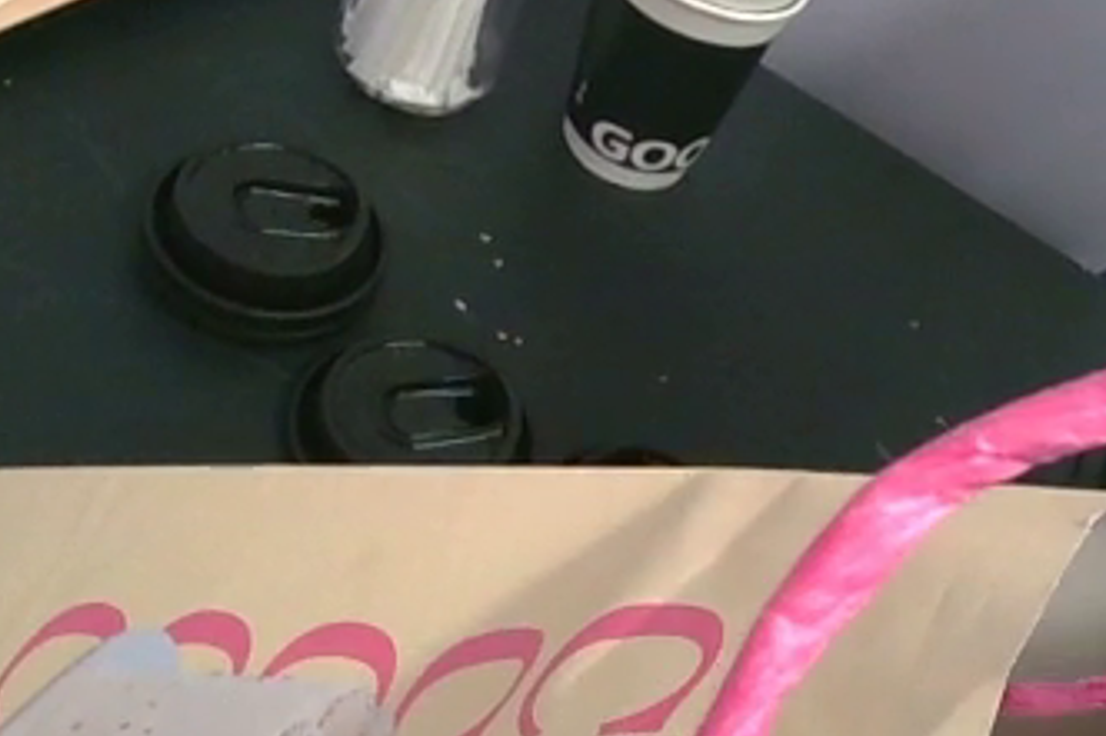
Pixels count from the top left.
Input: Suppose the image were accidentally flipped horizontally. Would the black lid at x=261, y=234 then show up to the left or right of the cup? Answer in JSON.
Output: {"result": "right"}
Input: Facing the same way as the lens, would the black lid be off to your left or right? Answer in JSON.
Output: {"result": "left"}
